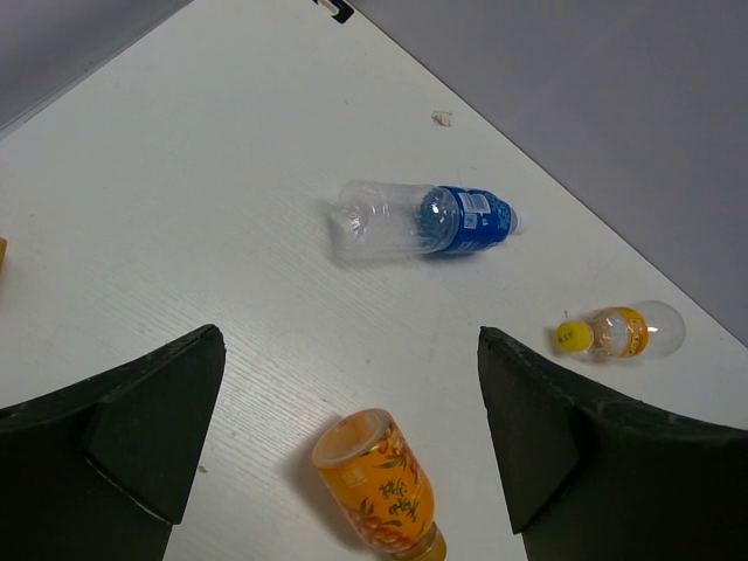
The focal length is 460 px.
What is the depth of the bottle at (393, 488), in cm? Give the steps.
Real size: about 5.9 cm
Opposite edges: (347, 517), (422, 472)
Apparent size = sqrt((422 - 347)^2 + (517 - 472)^2) = 87 px
Depth = focal length * real size / apparent size = 460 * 5.9 / 87 = 31.2 cm
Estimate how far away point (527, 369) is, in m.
0.103
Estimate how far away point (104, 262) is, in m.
0.329
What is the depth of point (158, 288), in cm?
34.0
